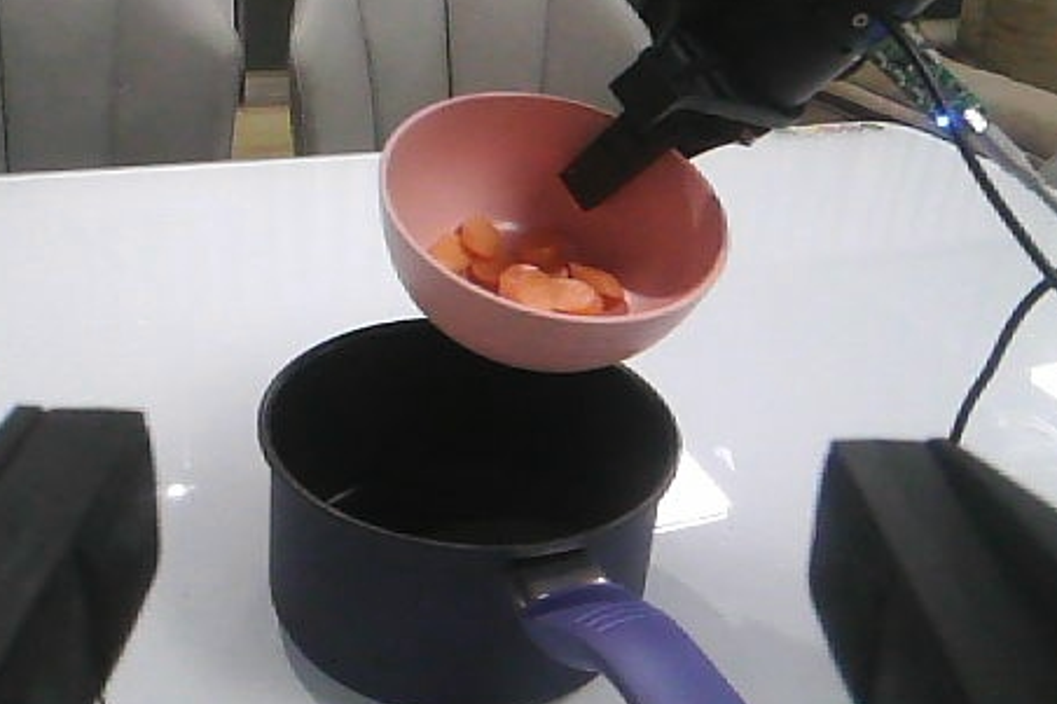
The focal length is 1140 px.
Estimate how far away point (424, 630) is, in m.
0.41
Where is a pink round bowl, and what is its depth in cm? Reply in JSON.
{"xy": [489, 153], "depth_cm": 47.4}
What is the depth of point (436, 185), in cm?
46.0
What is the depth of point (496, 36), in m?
1.50
